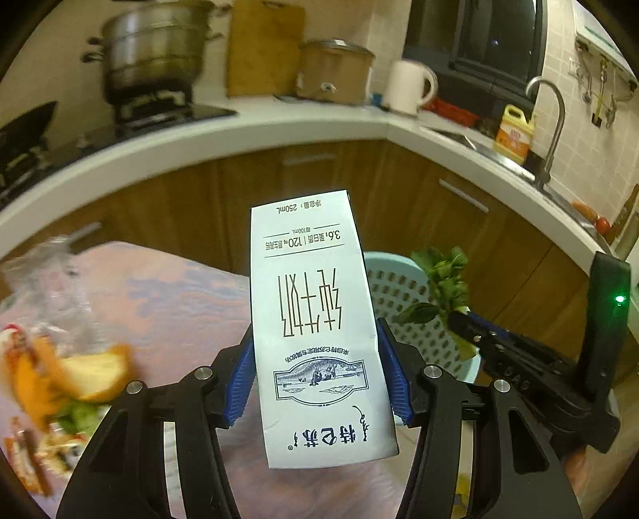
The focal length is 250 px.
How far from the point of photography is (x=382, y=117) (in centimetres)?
61.6

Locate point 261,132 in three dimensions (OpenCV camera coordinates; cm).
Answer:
(-10.0, -23.0, 37.6)

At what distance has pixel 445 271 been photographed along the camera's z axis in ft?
0.627

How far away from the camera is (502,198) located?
1.357 feet

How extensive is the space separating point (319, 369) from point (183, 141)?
1.199 feet

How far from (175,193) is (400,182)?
0.555 m

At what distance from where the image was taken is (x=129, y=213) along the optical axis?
302 millimetres

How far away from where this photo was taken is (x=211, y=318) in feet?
0.689

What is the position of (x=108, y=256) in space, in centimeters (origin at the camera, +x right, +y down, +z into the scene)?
(-27.0, -1.0, 23.0)

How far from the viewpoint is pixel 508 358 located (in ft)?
0.333

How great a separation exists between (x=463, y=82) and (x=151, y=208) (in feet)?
4.180

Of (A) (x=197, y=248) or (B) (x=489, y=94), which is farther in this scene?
(B) (x=489, y=94)

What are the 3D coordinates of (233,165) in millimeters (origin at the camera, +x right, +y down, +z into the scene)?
(-151, -177, 393)

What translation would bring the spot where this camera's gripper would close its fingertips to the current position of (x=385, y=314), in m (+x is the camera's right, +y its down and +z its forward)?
(0.130, 0.064, 0.334)

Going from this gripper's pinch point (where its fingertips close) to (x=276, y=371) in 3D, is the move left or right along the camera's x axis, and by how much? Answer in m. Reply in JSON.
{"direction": "left", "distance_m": 0.018}

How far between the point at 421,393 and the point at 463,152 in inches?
22.58

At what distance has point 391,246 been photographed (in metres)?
0.747

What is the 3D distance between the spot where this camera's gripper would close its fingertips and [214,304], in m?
0.136

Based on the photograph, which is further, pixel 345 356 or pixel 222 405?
pixel 345 356

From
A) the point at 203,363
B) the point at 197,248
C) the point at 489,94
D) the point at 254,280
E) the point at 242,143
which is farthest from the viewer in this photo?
the point at 489,94

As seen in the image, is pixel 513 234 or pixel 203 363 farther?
pixel 513 234

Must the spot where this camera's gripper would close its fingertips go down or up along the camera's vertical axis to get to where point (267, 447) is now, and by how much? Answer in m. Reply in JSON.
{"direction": "down", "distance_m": 0.041}

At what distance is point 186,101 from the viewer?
1.548 ft

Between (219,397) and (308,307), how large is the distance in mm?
54

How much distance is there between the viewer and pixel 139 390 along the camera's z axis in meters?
0.060

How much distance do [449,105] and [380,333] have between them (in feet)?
3.879

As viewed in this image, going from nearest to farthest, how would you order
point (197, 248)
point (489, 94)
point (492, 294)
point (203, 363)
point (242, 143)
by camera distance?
point (203, 363), point (242, 143), point (197, 248), point (492, 294), point (489, 94)
